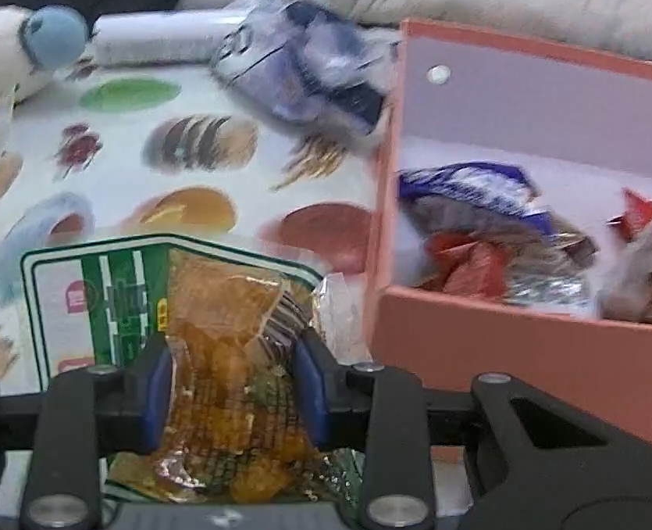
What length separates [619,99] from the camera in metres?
0.480

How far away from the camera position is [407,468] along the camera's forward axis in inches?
2.76

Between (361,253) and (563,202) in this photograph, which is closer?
(361,253)

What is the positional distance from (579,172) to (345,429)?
50.0 centimetres

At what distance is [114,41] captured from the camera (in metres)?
0.588

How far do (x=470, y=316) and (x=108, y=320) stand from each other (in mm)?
133

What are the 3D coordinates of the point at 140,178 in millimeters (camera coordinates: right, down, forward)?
(-156, -72, 466)

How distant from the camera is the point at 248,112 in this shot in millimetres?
553

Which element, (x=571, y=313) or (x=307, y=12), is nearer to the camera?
(x=571, y=313)

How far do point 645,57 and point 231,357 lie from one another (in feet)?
2.759

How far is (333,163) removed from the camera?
1.654 feet

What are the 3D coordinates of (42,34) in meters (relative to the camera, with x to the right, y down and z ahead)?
(-0.269, -0.221, 0.477)

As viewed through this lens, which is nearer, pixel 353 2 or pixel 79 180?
pixel 79 180

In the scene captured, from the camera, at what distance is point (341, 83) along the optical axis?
492 millimetres

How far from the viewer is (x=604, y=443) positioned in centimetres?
7.5

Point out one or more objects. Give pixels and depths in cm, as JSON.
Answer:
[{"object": "pink box", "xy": [532, 338], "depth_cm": 22.2}]

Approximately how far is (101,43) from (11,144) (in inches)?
6.85

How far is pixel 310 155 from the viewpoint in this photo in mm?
509
